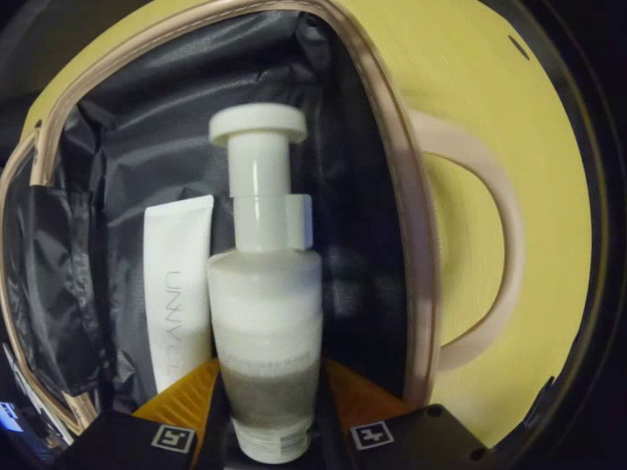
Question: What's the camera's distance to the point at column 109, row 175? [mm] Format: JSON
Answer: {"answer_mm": 167}

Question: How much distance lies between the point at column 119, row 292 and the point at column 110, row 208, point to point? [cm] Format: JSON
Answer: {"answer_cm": 7.2}

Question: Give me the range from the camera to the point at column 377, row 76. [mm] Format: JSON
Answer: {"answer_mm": 96}

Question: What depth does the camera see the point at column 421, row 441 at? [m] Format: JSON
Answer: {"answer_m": 0.057}

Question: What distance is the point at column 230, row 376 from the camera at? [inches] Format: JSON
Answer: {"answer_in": 3.6}

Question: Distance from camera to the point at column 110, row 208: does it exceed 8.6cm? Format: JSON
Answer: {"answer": true}

